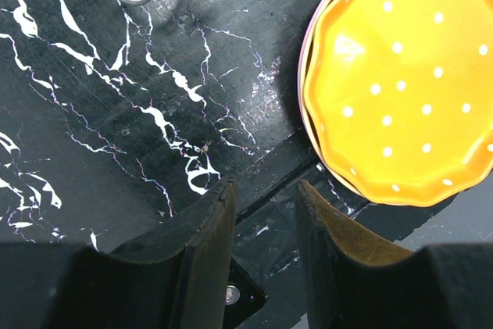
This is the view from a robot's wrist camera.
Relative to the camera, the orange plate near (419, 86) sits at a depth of 26 centimetres.
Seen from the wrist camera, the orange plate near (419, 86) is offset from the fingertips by 12 centimetres to the right.
